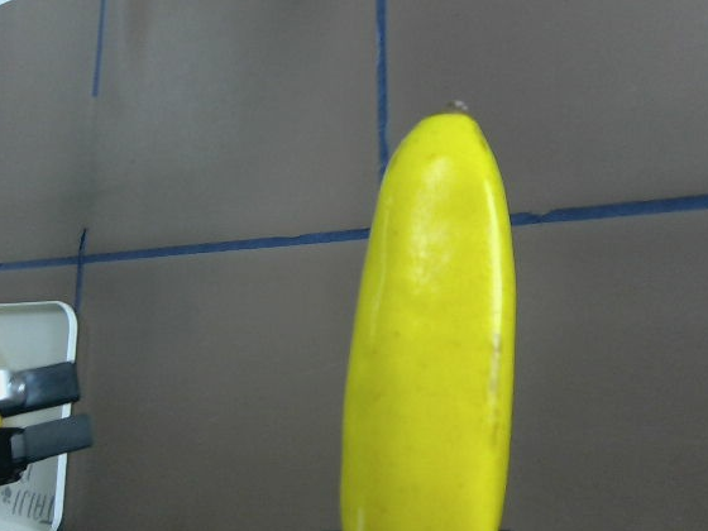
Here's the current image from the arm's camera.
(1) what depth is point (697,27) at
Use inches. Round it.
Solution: 16 inches
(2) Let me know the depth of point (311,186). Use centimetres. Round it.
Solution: 55 centimetres
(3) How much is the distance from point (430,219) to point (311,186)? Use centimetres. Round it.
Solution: 42 centimetres
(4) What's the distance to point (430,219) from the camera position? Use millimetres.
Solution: 136 millimetres
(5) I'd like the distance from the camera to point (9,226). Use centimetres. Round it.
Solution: 78 centimetres
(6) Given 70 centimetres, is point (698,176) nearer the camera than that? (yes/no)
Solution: yes
